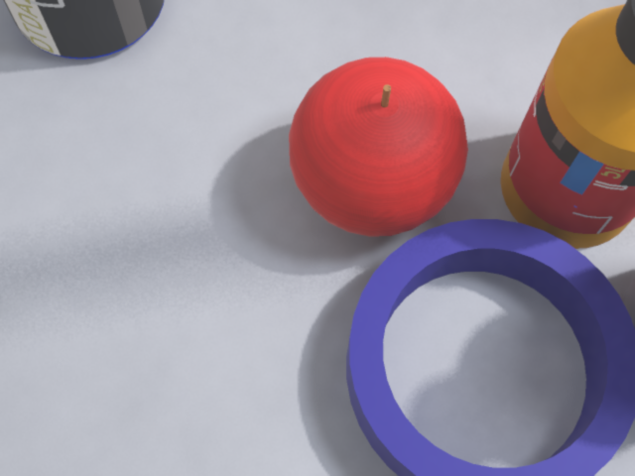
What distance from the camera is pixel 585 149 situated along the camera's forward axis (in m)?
0.266

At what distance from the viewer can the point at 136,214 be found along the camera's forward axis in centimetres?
33.1

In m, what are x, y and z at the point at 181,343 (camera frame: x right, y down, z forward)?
(-0.050, 0.039, 0.312)

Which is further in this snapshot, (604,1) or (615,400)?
(604,1)

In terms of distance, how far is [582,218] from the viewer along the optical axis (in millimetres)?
302

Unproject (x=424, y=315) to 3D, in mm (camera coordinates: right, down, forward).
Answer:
(40, 29, 317)

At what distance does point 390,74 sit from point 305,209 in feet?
0.227

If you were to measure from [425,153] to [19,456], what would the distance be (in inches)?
6.88

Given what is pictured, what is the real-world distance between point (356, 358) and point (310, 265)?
51 millimetres

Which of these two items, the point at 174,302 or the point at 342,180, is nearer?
the point at 342,180

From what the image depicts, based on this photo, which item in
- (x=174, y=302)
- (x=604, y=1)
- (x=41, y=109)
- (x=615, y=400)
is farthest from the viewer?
(x=604, y=1)

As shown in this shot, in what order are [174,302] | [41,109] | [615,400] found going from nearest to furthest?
[615,400] → [174,302] → [41,109]

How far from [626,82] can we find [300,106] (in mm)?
110

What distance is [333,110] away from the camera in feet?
0.935

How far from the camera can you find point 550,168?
28.8cm

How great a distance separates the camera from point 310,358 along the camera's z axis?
310 mm

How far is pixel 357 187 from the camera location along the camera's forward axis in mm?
283

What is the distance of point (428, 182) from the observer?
0.285 m

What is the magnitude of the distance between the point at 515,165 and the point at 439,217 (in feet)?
0.120

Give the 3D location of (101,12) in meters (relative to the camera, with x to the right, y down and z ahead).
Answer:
(-0.084, -0.087, 0.329)

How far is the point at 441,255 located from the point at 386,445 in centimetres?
7.0

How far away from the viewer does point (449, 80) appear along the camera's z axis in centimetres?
35.6
